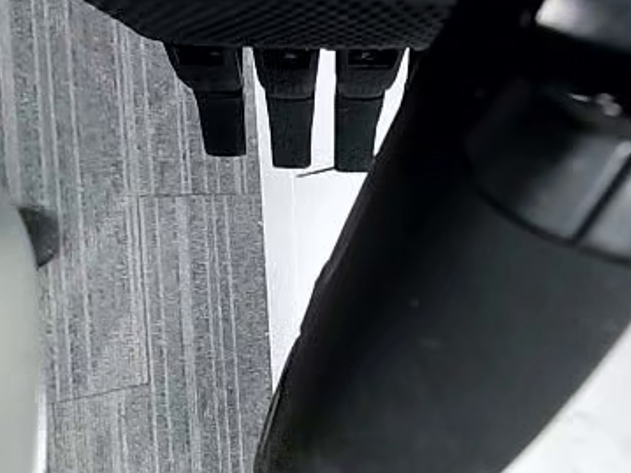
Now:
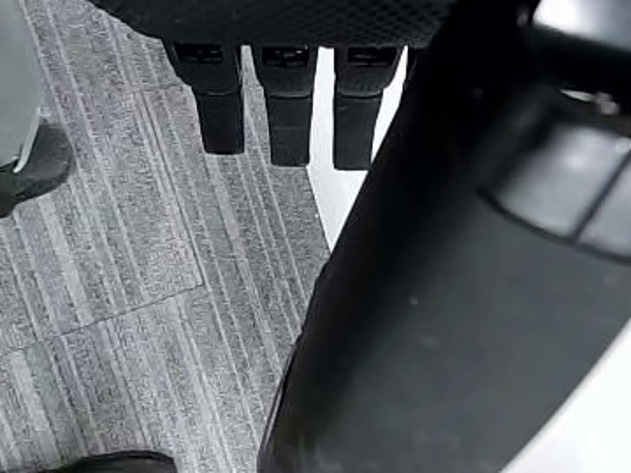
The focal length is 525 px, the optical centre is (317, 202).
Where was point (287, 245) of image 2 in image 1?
[234, 357]
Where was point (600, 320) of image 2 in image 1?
on the gripper
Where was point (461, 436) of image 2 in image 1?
on the gripper
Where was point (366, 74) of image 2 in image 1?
on the gripper
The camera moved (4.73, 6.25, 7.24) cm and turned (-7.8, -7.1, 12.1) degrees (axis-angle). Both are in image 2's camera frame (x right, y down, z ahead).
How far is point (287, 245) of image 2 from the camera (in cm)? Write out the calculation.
Same point in image 1: (234, 357)
Lens distortion: small
Corrected for the turn = (234, 357) rotated by (7.8, 7.1, -12.1) degrees = (326, 288)
Disparity in y = 288 - 245 = 43 px
Pixels from centre = 288 - 202 = 86 px
Depth = (focal length * move down - pixels from centre * move ahead) / disparity = (525 * 6.25 - 86 * 7.24) / 43 = (3281.25 - 622.64) / 43 = 2658.61 / 43 = 61.8 cm
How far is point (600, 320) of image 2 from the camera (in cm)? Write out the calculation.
Same point in image 1: it moves with the camera, so can't triangulate
Depth: about 5.4 cm
